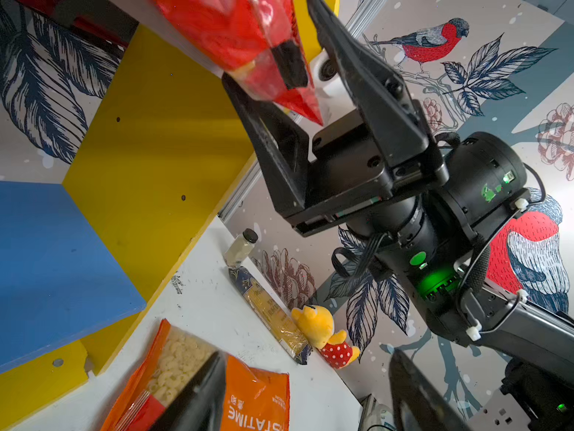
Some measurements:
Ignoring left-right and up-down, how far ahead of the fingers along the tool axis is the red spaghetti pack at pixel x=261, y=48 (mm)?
55 millimeters.
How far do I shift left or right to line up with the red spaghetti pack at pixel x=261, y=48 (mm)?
Roughly 18 millimeters left for the red spaghetti pack at pixel x=261, y=48.
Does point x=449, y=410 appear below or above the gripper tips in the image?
In the image, point x=449, y=410 is below the gripper tips.
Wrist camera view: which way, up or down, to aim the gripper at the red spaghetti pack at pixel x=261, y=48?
In the picture, up.
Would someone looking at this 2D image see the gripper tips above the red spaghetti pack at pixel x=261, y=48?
No.
